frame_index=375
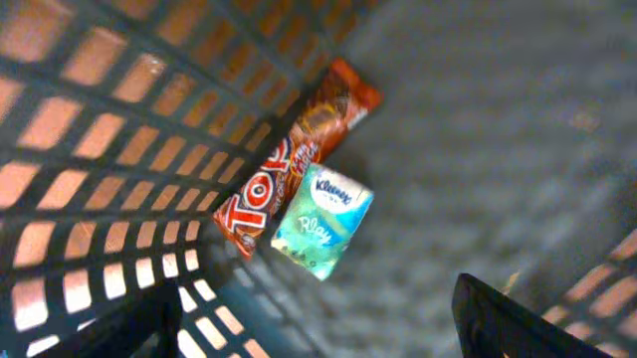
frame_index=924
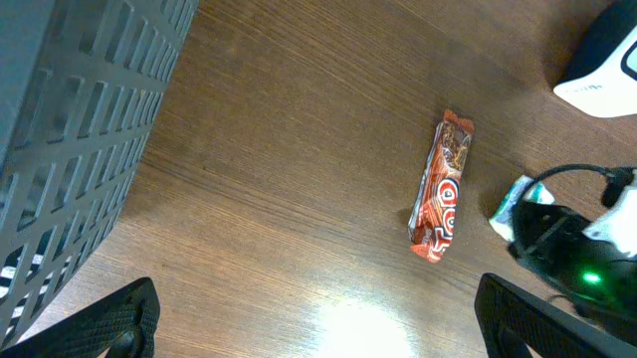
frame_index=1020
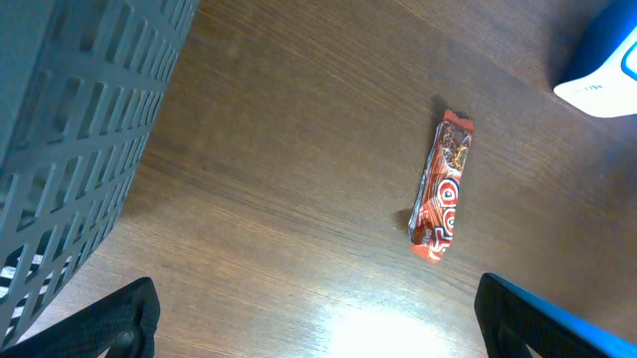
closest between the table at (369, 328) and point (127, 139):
Point (127, 139).
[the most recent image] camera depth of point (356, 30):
34.6 cm.
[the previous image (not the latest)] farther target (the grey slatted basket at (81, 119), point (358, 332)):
Point (358, 332).
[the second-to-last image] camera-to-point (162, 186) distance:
34.0 cm.
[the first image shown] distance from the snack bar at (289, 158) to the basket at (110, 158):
12.1 cm.
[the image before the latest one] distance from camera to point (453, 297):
43.1 cm.
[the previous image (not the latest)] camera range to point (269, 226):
36.8 cm.
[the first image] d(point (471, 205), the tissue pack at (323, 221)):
11.0 cm.
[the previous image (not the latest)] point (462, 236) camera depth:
41.5 cm.
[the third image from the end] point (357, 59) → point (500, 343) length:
23.5 cm.
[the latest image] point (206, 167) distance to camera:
34.4 cm.
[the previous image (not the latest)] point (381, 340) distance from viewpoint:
42.3 cm.
